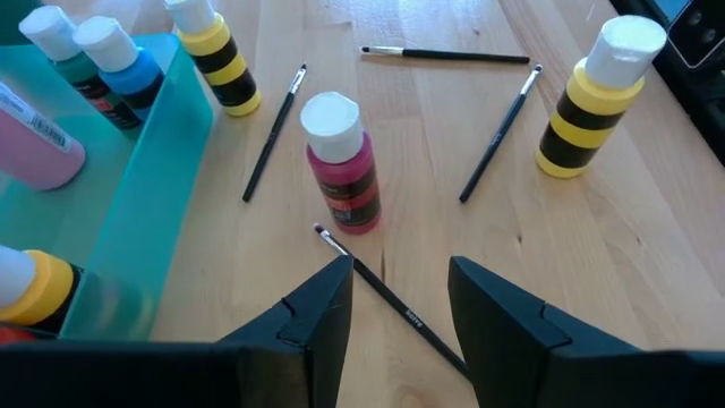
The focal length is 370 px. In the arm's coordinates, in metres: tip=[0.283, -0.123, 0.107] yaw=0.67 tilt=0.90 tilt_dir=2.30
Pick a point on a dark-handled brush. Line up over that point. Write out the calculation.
Dark-handled brush: pixel (385, 297)
Where the gripper would land: (401, 348)
Gap right in the image: about -0.007 m
Gap up in the image: about 0.028 m
Image right, in the arm's axes = (cos(yaw), sin(yaw)) = (cos(0.67), sin(0.67)) = (0.784, 0.621)
Image up, in the arm's axes = (-sin(yaw), cos(yaw)) = (-0.621, 0.784)
Move = gap right * image right + gap up * image up = -0.007 * (0.784, 0.621) + 0.028 * (-0.621, 0.784) = (-0.023, 0.018) m
Target = tip + move = (0.283, -0.123) + (-0.023, 0.018) = (0.260, -0.105) m
Length of the move = sqrt((-0.023)^2 + 0.018^2) = 0.029 m
Lined up before moving (within 0.02 m)? 0.029 >= 0.02, so no
